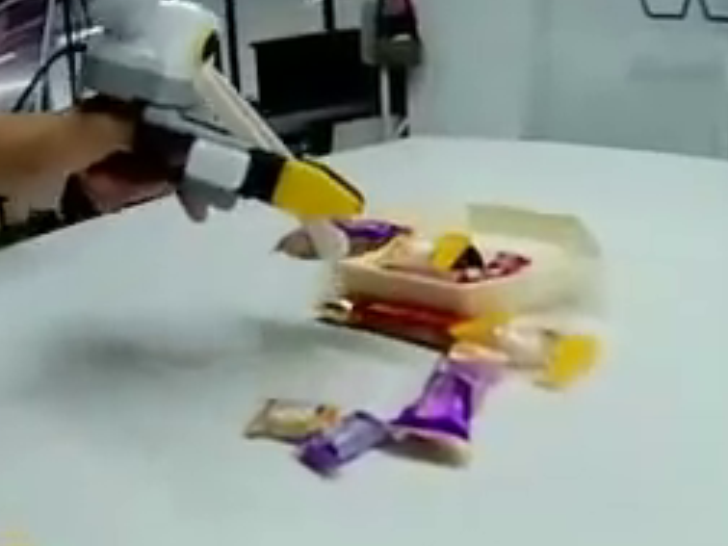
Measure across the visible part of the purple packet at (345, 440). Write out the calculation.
Real span ≈ 3.8 cm
Opposite edges: (307, 464), (379, 421)
Apparent span = √((379 - 307)² + (464 - 421)²) = 84 px
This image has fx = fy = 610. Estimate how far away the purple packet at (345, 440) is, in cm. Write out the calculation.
Distance = focal length · real span / apparent span = 610 · 3.8 / 84 = 27.6 cm
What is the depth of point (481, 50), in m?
2.543
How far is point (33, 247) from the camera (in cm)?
67.6
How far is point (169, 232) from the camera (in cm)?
67.2
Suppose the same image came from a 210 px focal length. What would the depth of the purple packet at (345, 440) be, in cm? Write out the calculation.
Distance = focal length · real span / apparent span = 210 · 3.8 / 84 = 9.5 cm
